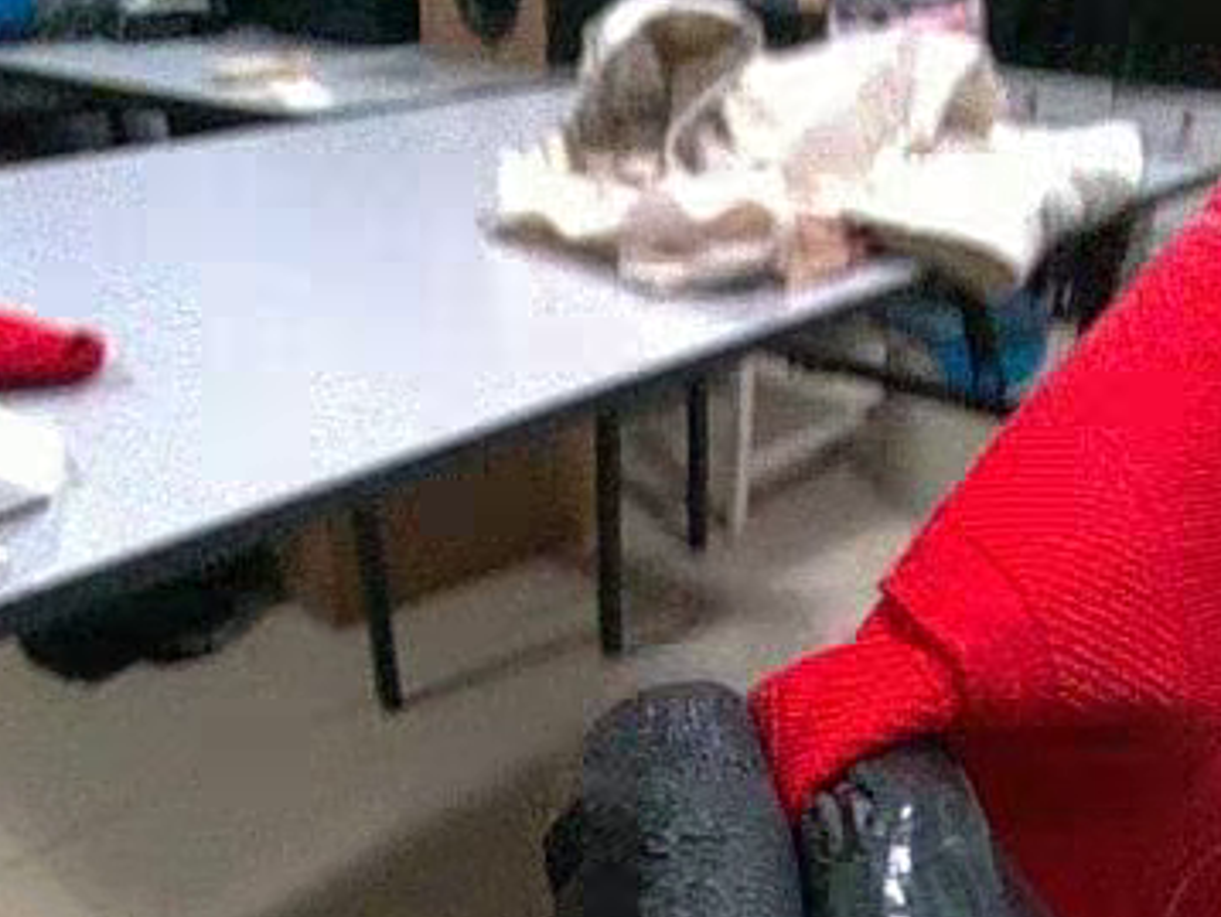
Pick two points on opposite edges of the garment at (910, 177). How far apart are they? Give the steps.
True size ≈ 36.6 cm
Edges: (570, 120), (1104, 211)
Apparent size = √((1104 - 570)² + (211 - 120)²) = 542 px
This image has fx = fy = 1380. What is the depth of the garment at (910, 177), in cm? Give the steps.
Depth = focal length × true size / apparent size = 1380 × 36.6 / 542 = 93.2 cm
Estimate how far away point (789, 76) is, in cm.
101.1
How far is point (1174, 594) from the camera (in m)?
0.089
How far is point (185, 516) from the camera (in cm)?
53.9
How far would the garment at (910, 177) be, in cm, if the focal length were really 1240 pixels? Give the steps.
Depth = focal length × true size / apparent size = 1240 × 36.6 / 542 = 83.7 cm
